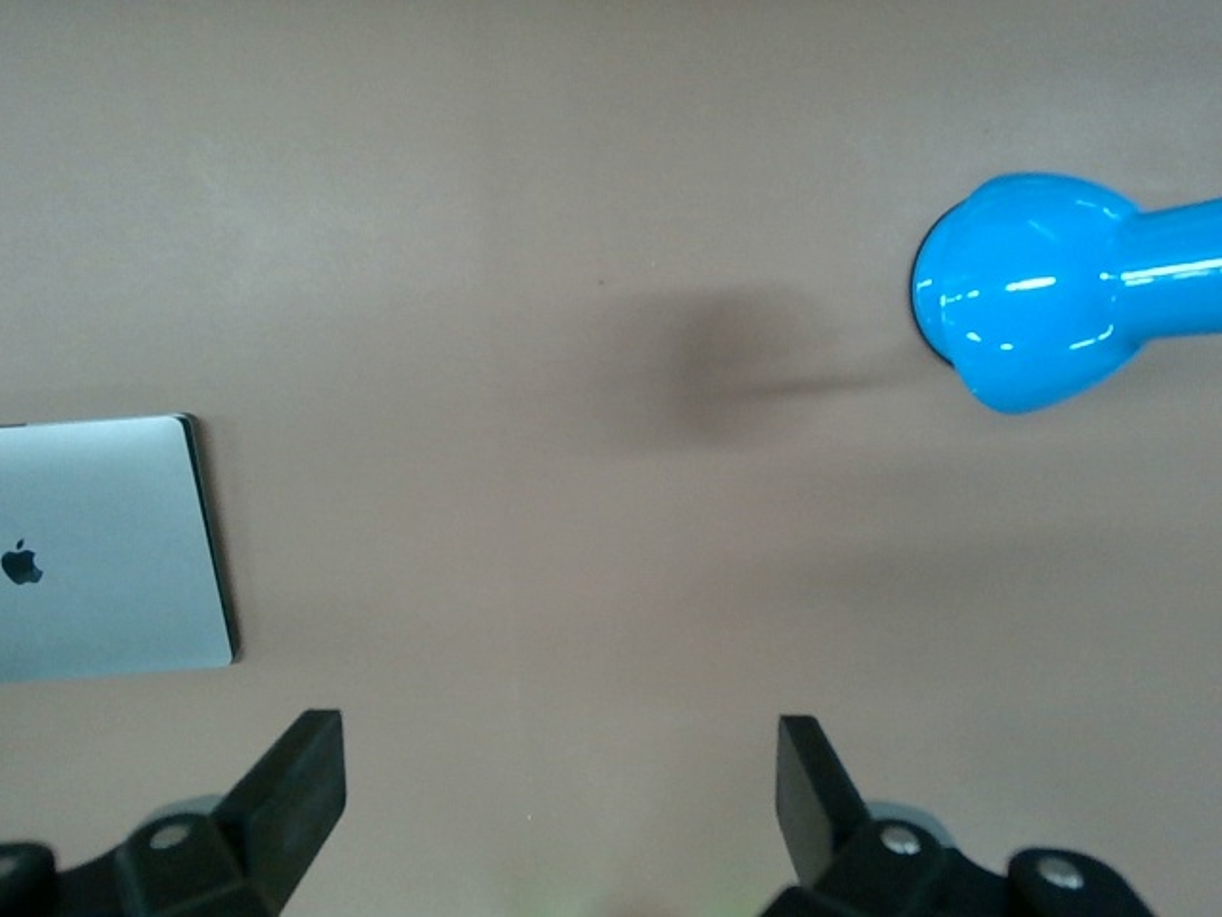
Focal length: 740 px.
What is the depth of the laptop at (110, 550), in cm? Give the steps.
Physical span ~ 21.1 cm
Edge pixels: (102, 421), (119, 673)
Span in pixels = sqrt((119 - 102)**2 + (673 - 421)**2) = 253 px
Depth = focal length * physical span / span in pixels = 740 * 21.1 / 253 = 61.7 cm
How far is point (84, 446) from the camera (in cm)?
57.2
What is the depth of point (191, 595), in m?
0.60
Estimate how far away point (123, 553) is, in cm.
58.8
